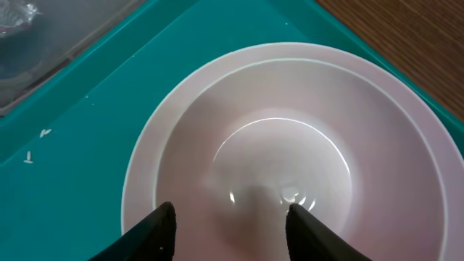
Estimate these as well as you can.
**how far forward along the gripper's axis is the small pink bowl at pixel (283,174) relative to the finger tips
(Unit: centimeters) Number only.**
5.0

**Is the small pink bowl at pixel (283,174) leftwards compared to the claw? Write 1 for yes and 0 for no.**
0

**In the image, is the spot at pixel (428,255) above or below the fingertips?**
below

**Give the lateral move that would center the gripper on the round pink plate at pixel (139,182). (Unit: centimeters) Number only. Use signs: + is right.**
-5.2

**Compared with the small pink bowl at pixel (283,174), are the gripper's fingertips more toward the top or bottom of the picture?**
bottom

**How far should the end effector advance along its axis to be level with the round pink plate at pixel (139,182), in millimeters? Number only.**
37

